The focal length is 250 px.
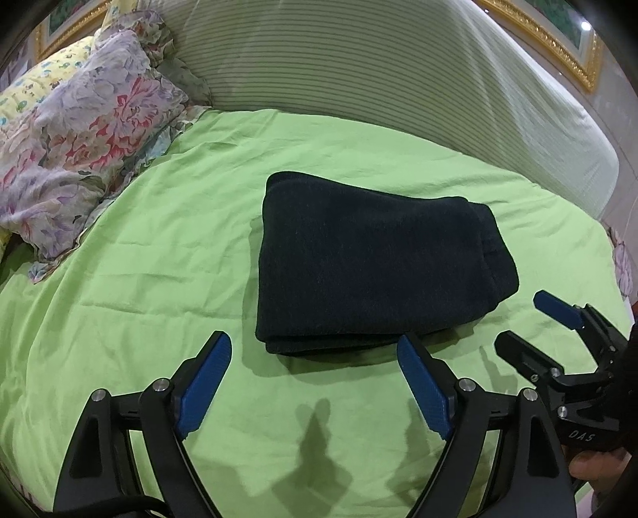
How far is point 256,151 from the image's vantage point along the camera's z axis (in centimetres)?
29.8

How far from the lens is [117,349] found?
0.165m

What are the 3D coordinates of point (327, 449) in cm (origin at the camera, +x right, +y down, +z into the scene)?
(1.2, 14.0, 15.3)

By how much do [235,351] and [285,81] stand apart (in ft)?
1.280

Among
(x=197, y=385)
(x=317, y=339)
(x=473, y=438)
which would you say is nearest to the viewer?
(x=473, y=438)

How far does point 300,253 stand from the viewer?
15.9 centimetres

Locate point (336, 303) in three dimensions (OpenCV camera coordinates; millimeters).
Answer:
(15, 23, 154)

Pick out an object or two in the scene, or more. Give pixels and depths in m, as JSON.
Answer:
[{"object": "lime-green bedsheet", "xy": [160, 239], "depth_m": 0.220}, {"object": "striped headboard", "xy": [379, 72], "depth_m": 0.277}]

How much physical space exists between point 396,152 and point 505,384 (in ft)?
1.064

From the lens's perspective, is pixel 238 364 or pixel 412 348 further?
pixel 238 364

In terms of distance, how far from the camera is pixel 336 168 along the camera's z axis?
29.0 cm

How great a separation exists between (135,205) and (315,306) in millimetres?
252

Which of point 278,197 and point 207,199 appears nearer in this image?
point 278,197

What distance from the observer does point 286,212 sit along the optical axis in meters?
0.171

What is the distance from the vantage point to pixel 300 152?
0.301 meters

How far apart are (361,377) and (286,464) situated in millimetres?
96

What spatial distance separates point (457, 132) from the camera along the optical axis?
0.325m

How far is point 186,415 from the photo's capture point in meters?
0.063
